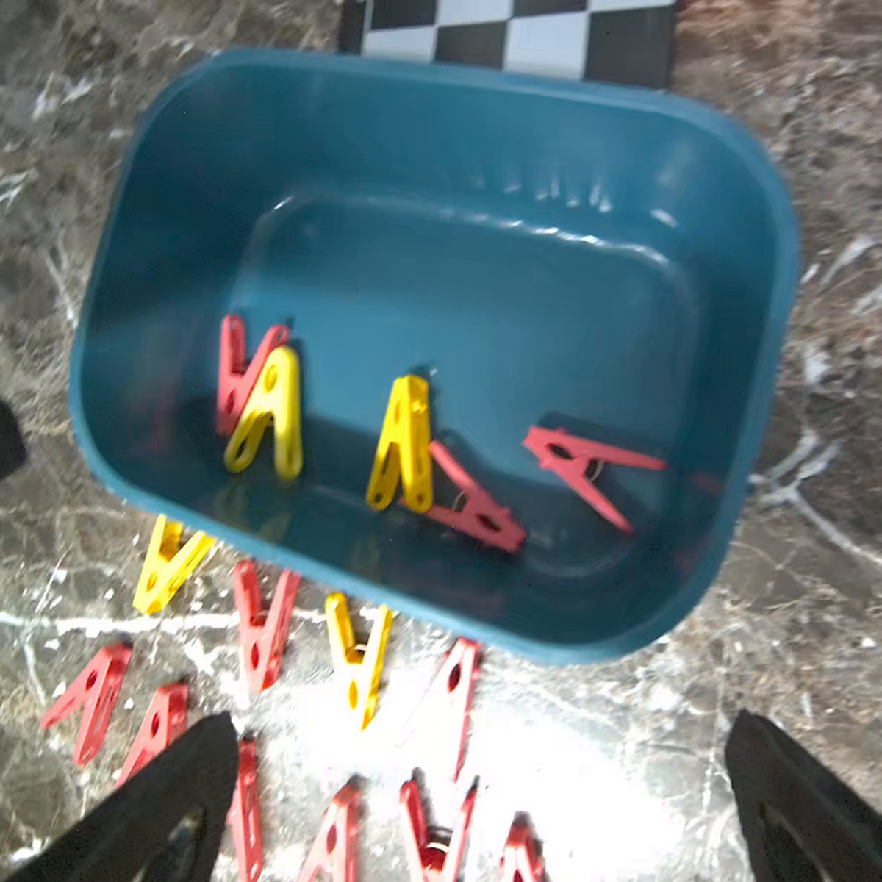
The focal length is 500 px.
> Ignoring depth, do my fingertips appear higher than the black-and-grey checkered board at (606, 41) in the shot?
no
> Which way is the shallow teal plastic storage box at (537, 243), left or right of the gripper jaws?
right
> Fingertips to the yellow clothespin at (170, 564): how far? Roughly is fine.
8 in
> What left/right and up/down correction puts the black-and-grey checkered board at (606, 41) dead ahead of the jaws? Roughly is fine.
2 in to the right, 5 in up
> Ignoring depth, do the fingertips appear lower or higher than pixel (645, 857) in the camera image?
higher
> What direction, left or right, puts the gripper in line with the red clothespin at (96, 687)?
left
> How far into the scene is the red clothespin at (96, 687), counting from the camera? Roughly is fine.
10 in
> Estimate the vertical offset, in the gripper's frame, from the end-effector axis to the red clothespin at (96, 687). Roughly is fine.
5 in down
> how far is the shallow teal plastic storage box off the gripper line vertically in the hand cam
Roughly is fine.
3 in up
